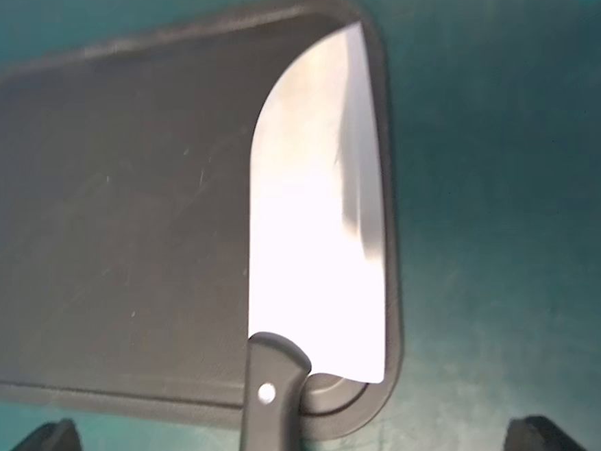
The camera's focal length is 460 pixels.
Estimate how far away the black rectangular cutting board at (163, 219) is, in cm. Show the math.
Real size ≈ 21.3 cm
Edges: (152, 31), (175, 420)
Apparent size = √((175 - 152)² + (420 - 31)²) = 390 px
Depth = focal length × real size / apparent size = 460 × 21.3 / 390 = 25.1 cm
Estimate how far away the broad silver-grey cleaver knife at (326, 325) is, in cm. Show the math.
Real size ≈ 6.7 cm
Edges: (249, 322), (385, 328)
Apparent size = √((385 - 249)² + (328 - 322)²) = 136 px
Depth = focal length × real size / apparent size = 460 × 6.7 / 136 = 22.7 cm
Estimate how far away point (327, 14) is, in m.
0.244
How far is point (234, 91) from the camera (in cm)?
25.9
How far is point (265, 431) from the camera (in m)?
0.215
